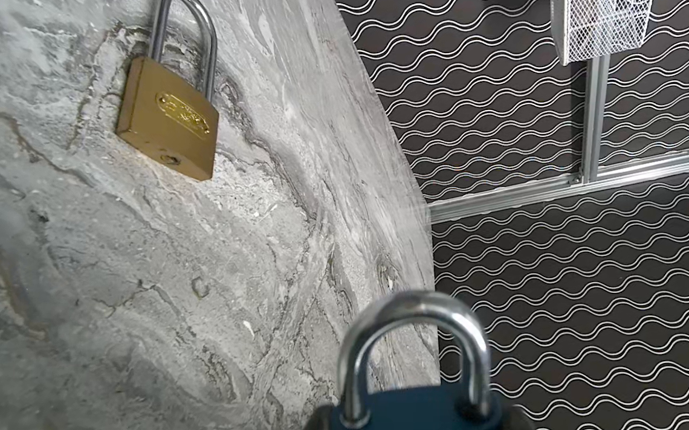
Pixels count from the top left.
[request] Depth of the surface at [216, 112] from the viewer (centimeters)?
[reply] 28.0 centimeters
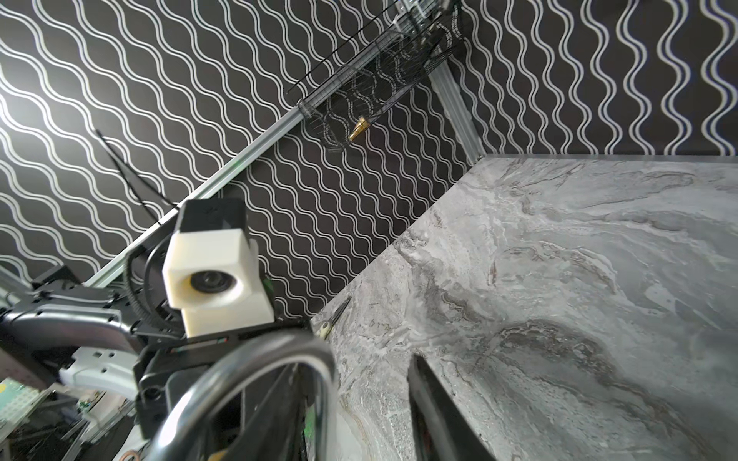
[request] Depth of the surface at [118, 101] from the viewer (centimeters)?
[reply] 49.7 centimeters
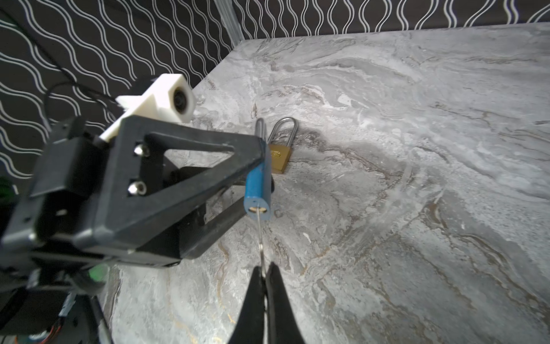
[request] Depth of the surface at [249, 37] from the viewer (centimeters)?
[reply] 71.7 centimeters
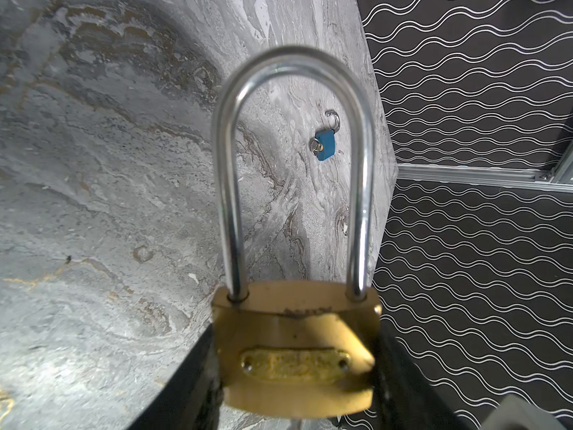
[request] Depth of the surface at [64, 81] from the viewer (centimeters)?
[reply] 13.5 centimeters
